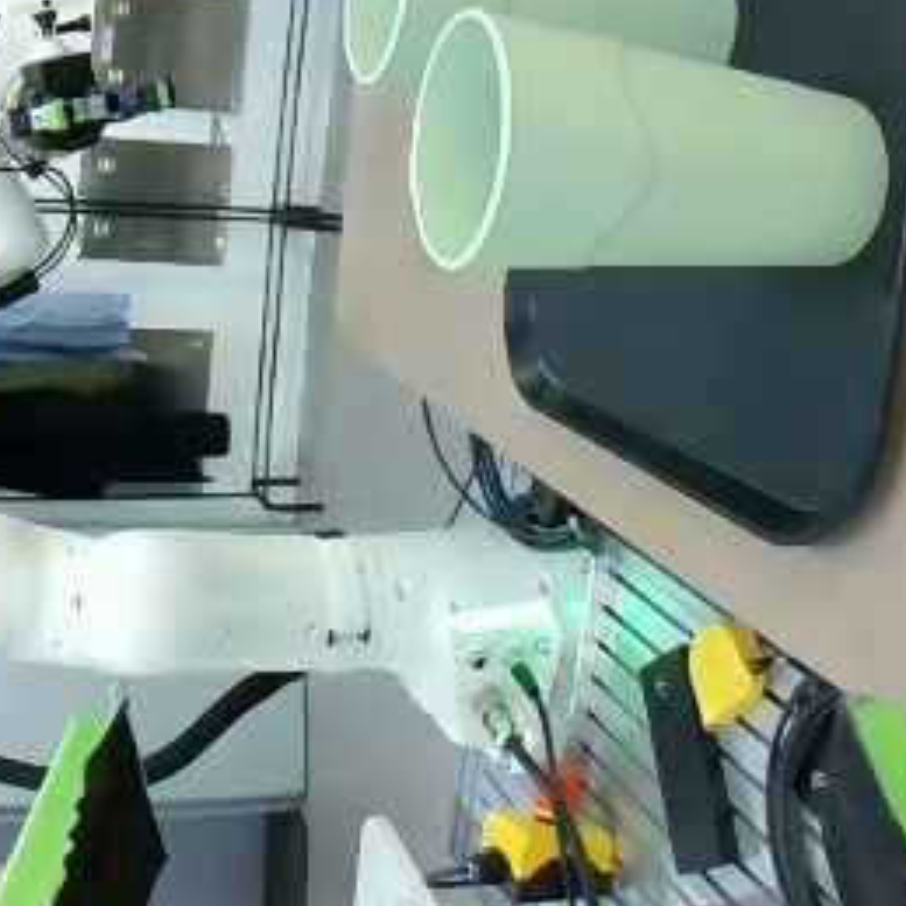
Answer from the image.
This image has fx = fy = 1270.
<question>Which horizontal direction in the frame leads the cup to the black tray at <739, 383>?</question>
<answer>Right.</answer>
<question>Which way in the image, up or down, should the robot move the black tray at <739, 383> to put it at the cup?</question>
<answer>Up.</answer>
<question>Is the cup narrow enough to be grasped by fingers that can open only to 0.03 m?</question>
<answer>No.</answer>
